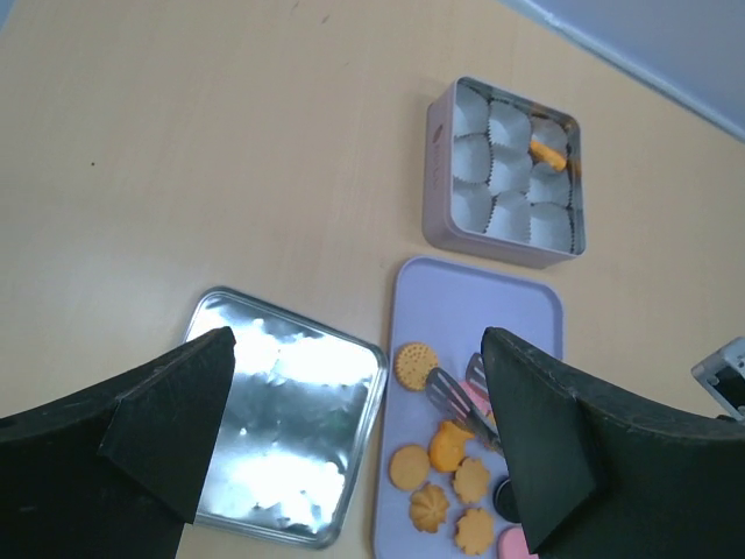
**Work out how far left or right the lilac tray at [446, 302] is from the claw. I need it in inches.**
3.2 inches to the right

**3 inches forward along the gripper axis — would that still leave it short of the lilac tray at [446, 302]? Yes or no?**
Yes

